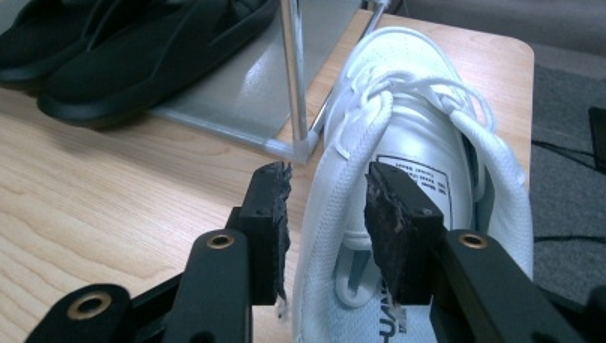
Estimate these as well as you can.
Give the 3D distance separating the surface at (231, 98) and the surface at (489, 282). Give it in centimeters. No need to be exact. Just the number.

26

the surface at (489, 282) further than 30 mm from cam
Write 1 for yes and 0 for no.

1

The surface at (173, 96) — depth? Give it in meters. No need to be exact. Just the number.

0.29

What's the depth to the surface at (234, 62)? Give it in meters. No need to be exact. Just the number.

0.32

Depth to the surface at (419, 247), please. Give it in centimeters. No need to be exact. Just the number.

7

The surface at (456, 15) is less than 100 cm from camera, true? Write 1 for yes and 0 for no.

0

